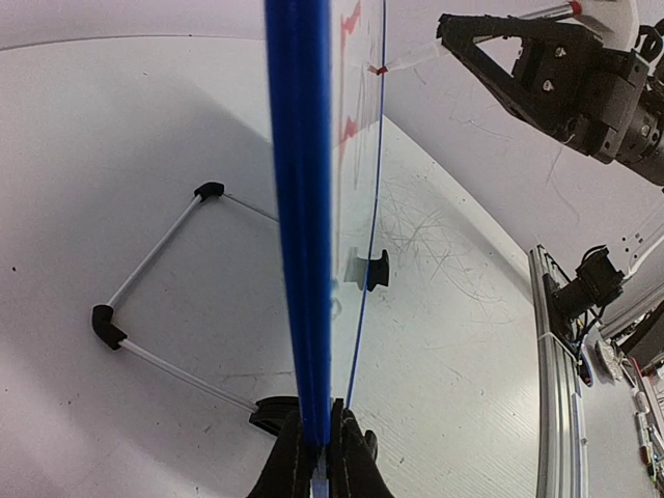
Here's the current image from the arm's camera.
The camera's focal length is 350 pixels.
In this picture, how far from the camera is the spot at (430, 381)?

about 276 millimetres

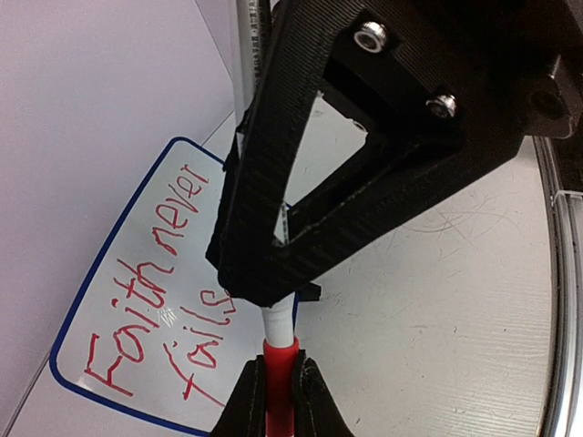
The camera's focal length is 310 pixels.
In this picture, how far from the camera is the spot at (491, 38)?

about 48 millimetres

